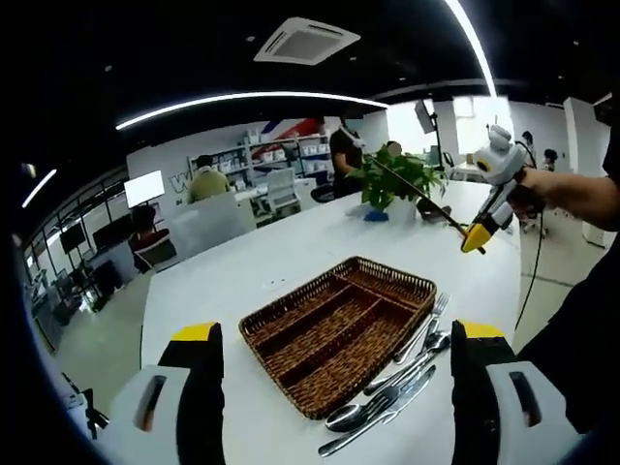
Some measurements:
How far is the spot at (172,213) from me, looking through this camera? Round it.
86 centimetres
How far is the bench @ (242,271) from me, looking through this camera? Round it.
68 centimetres
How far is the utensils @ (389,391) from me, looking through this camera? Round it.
23 centimetres
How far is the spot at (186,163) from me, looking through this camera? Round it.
333 centimetres
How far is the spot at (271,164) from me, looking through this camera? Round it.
440 centimetres
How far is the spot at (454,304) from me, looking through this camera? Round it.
38 centimetres
